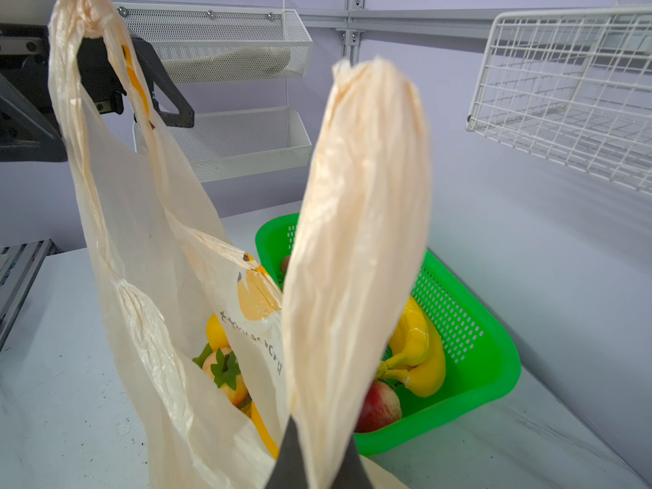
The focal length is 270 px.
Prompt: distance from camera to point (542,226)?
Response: Point (542,226) sits about 381 millimeters away.

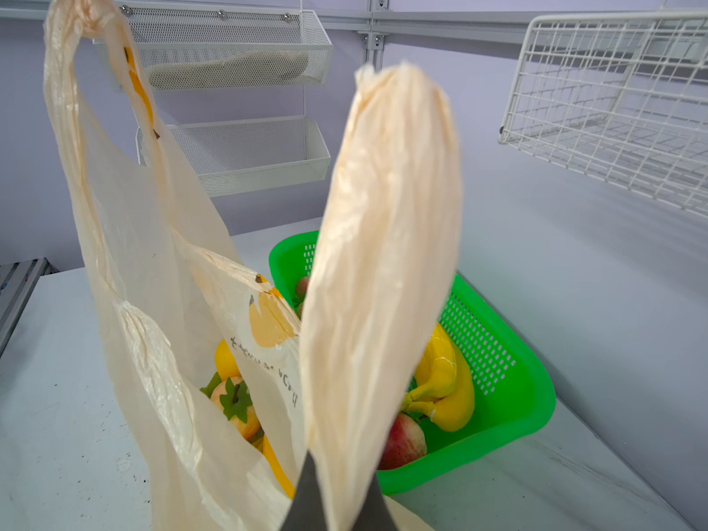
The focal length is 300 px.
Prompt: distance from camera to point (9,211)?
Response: Point (9,211) sits about 507 millimeters away.

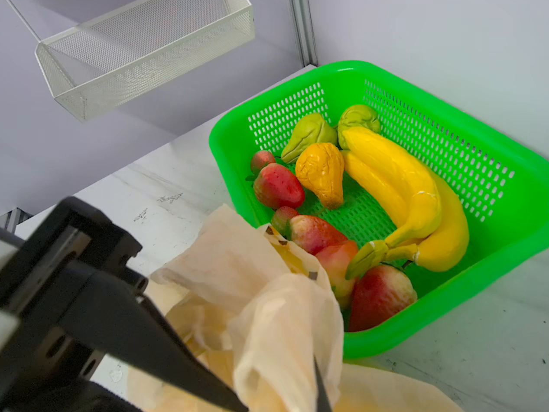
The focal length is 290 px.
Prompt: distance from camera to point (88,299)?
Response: Point (88,299) sits about 108 millimeters away.

